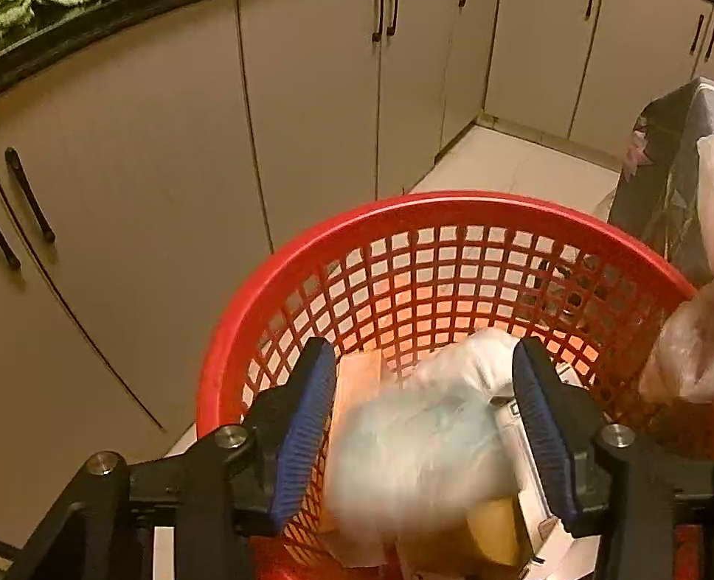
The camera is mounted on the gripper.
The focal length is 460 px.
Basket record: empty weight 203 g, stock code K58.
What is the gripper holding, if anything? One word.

Nothing

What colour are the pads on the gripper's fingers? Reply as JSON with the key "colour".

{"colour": "blue"}

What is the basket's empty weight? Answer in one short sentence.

The basket's empty weight is 203 g.

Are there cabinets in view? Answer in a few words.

Yes, there are cabinets.

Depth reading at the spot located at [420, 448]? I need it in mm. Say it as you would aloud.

One hundred sixty-two millimetres.

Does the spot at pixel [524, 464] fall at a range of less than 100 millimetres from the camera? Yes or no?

No.

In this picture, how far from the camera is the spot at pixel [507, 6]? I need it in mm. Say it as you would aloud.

One thousand two hundred seventy-two millimetres.

